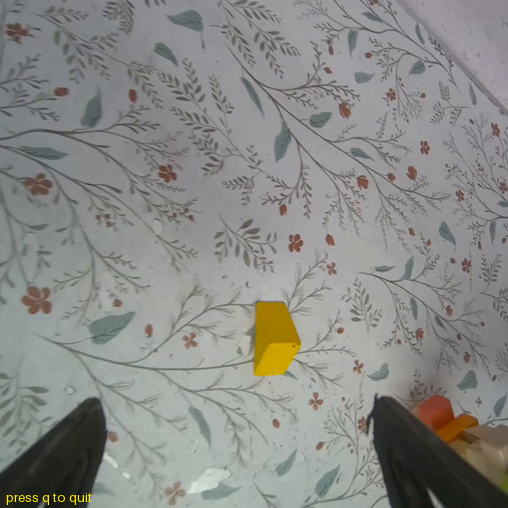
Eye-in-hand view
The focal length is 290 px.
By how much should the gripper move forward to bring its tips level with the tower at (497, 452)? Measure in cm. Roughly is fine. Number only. 6
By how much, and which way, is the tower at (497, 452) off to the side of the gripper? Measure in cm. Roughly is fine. 19 right
